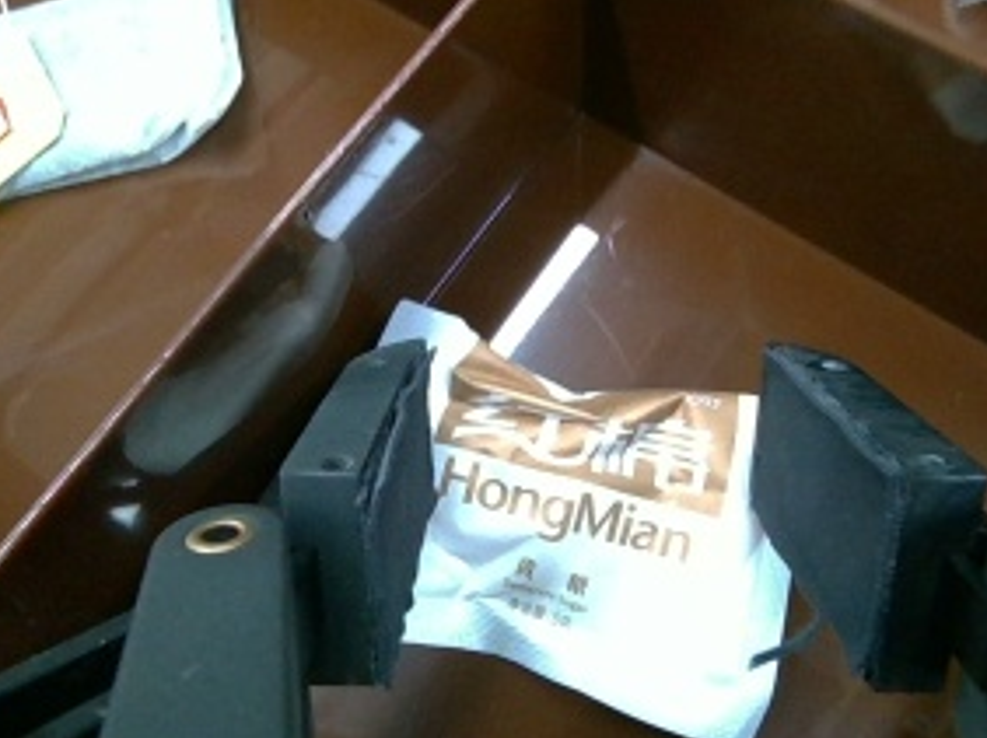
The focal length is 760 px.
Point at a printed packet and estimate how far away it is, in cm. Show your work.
Position in the image: (607, 578)
Opposite edges: (535, 671), (611, 394)
Span in pixels = √((611 − 535)² + (671 − 394)²) = 287 px
Actual span ≈ 4.0 cm
Depth = focal length × actual span / span in pixels = 760 × 4.0 / 287 = 10.6 cm
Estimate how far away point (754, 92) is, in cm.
10.4
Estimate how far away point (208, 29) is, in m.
0.14
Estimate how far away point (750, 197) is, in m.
0.12
